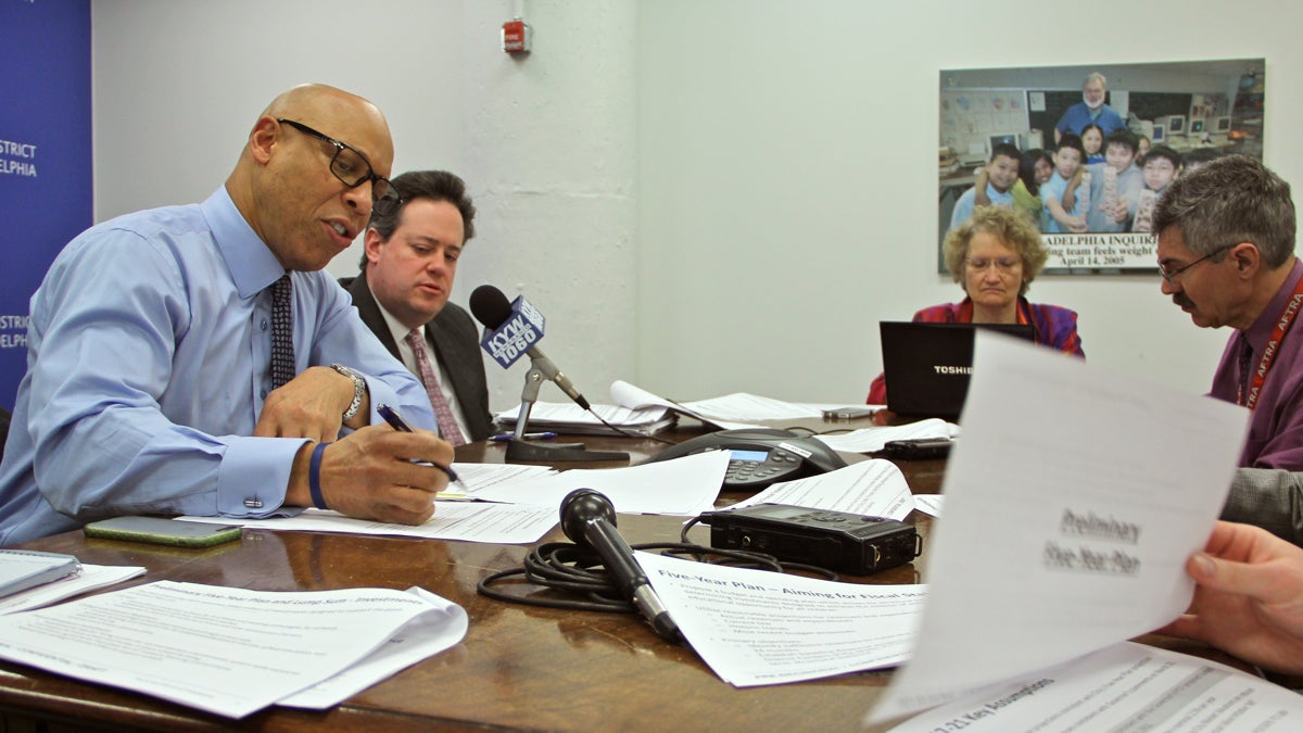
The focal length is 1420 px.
The printed document @ 1063,519 is approximately 0.6 ft in width.
In the real world, the longest dimension of the framed photograph on wall @ 1075,144 is about 3.1 ft.
The maximum extent of the printed document @ 1063,519 is roughly 1.0 ft.
The physical length of the laptop computer @ 933,364 comes to roughly 1.0 ft.
